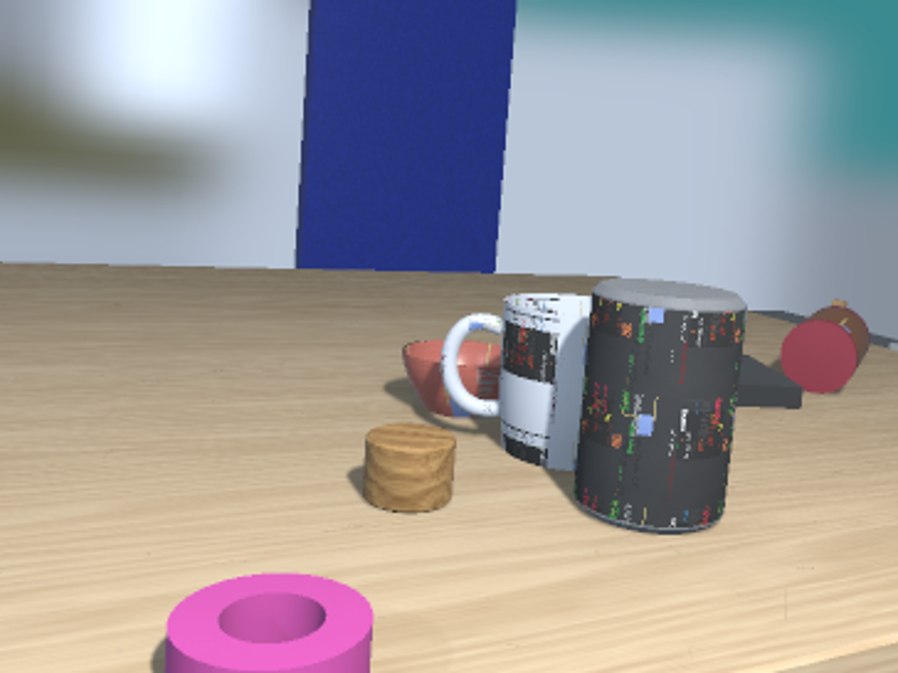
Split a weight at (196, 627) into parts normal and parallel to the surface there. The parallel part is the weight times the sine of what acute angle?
0 deg
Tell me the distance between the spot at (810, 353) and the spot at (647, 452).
37 cm
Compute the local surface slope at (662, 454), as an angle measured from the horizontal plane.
90 deg
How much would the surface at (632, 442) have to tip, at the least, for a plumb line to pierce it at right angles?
90 deg
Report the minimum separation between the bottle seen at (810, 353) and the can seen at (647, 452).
30 cm
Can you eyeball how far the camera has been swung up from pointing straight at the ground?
79 deg
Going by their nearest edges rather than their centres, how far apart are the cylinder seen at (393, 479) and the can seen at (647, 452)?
6 cm
